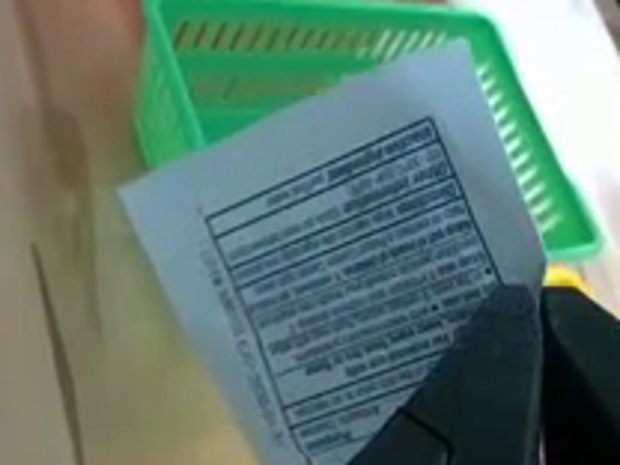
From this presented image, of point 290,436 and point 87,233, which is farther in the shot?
point 87,233

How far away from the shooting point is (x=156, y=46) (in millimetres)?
310

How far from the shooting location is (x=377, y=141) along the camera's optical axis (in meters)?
0.109

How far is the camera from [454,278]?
109 millimetres

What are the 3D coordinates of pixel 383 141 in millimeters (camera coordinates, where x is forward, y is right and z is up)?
(109, 9, 10)

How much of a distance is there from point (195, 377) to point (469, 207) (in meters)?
0.222

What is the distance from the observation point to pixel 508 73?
38.0 centimetres

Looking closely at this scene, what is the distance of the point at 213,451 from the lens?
308mm

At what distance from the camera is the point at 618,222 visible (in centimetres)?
45.6

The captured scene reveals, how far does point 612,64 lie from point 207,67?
0.270 meters

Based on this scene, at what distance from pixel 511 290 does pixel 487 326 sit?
0.42 inches

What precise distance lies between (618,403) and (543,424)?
1.5 cm

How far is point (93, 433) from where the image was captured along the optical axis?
0.969ft

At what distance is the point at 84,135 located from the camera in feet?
1.118

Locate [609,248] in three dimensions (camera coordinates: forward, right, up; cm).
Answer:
(44.4, 14.2, -0.8)

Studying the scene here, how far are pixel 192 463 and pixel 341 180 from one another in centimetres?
21.0

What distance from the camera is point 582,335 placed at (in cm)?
8.8

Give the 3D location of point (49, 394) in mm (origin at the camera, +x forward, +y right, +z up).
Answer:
(295, -72, -46)

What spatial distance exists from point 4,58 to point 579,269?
251 millimetres
